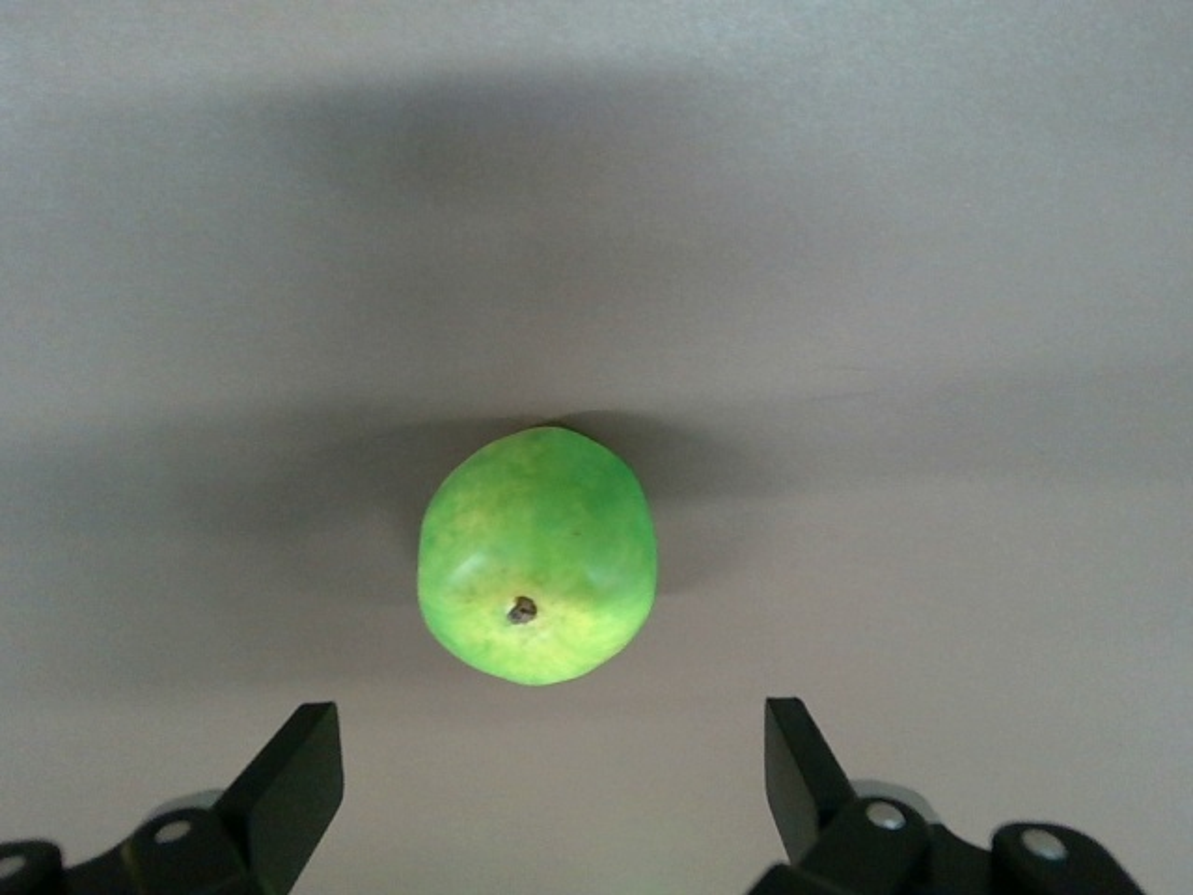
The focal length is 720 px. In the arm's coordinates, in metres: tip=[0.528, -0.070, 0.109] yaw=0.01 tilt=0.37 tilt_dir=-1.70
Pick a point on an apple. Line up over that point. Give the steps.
Apple: pixel (537, 556)
Where the gripper would land: (570, 576)
Error right in the image ~ -0.009 m
Error up in the image ~ 0.006 m
Image right, in the arm's axes = (cos(yaw), sin(yaw)) = (cos(0.01), sin(0.01)) = (1.000, 0.010)
Image up, in the arm's axes = (-sin(yaw), cos(yaw)) = (-0.010, 1.000)
Move = error right * image right + error up * image up = -0.009 * (1.000, 0.010) + 0.006 * (-0.010, 1.000) = (-0.009, 0.006) m
New position = tip + move = (0.528, -0.070) + (-0.009, 0.006) = (0.519, -0.064) m
Distance to move = sqrt((-0.009)**2 + 0.006**2) = 0.011 m
Lined up before moving (within 0.02 m)? 0.011 < 0.02, so yes
